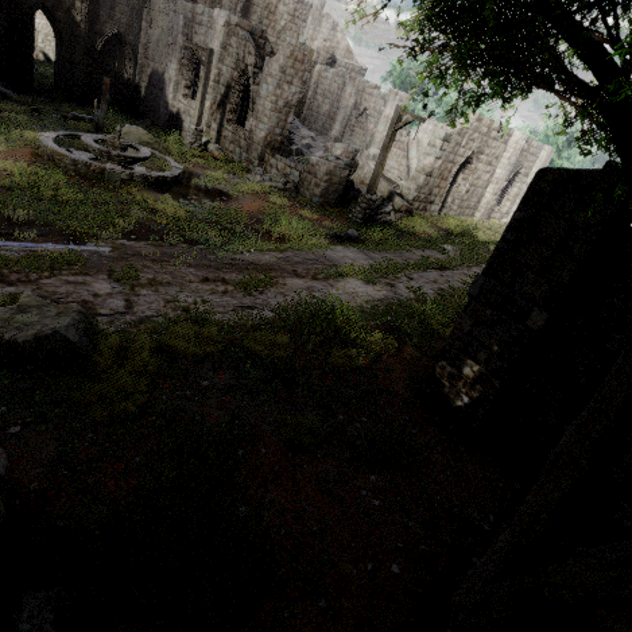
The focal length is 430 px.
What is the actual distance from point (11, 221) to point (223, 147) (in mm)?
15358

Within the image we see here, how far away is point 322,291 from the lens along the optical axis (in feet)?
35.9

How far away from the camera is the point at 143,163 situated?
50.8 feet

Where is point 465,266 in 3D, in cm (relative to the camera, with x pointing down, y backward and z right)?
(-207, -1702, 615)

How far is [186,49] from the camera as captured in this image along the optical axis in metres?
25.2

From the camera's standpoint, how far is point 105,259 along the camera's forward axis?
31.0 feet

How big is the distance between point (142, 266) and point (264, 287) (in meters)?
2.66

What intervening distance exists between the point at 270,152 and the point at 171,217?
9.76 meters

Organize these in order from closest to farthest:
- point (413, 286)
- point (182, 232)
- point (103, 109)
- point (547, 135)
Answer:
point (182, 232) → point (413, 286) → point (103, 109) → point (547, 135)

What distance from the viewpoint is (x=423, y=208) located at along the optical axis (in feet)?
77.1

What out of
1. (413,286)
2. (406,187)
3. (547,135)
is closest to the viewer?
(413,286)

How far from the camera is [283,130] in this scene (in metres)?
20.7

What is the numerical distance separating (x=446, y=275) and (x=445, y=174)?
1043cm

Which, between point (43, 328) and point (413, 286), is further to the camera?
point (413, 286)

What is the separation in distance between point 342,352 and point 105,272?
5.00 m

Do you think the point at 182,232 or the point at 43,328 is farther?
the point at 182,232

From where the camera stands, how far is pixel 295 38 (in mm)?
34536

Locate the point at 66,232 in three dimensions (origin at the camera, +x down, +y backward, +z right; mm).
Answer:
(-1893, -10077, -5484)

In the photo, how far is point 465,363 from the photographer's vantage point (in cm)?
766

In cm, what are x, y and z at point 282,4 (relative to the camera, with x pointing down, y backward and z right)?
(-2394, -3247, -247)

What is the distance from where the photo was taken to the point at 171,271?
32.1 feet

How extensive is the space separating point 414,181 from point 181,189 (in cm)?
1264

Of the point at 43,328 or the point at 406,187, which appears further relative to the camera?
the point at 406,187
